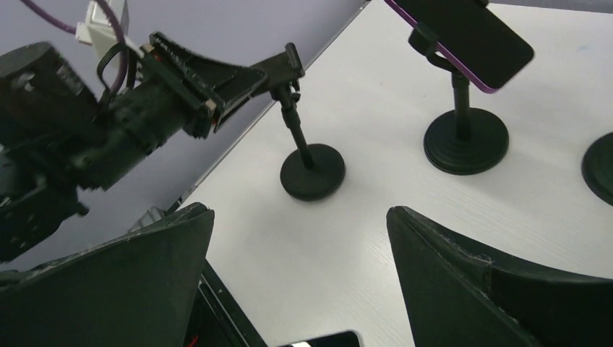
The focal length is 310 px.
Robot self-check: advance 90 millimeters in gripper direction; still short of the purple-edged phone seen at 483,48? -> yes
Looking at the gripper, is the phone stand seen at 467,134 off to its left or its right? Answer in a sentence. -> The side of the gripper that the phone stand seen at 467,134 is on is the right.
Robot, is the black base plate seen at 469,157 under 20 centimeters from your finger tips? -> no
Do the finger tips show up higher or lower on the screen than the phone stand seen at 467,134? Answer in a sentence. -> The finger tips are lower in the camera image.
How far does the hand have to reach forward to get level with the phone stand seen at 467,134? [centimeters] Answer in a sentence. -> The axial distance from the jaws to the phone stand seen at 467,134 is 23.9 centimeters.
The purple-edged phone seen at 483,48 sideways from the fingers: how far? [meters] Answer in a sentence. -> The TCP must translate sideways to align with the purple-edged phone seen at 483,48, by 0.168 meters to the right.
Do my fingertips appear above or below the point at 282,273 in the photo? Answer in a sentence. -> The fingertips appear above the point at 282,273 in the photo.
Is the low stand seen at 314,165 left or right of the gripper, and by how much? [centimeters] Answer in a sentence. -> Compared with the fingertips, the low stand seen at 314,165 sits off to the side by 1.8 centimeters to the right.
